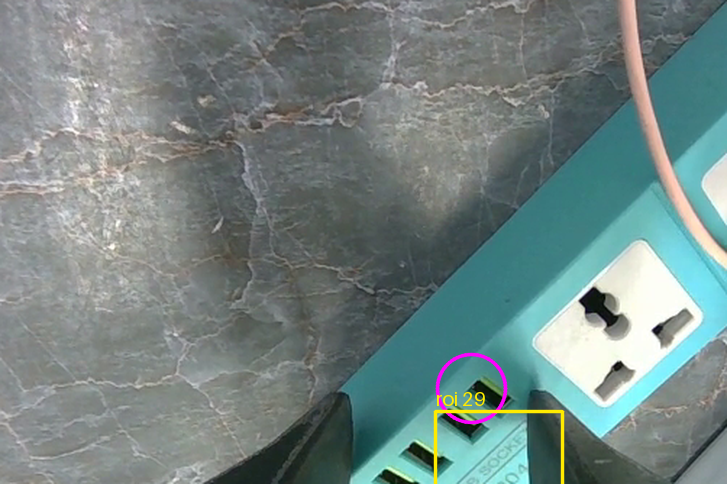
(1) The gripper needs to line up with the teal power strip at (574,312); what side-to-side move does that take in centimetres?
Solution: Just about 3.1 centimeters to the right.
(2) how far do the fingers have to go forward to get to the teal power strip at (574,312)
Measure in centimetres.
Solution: It's 1.2 centimeters.
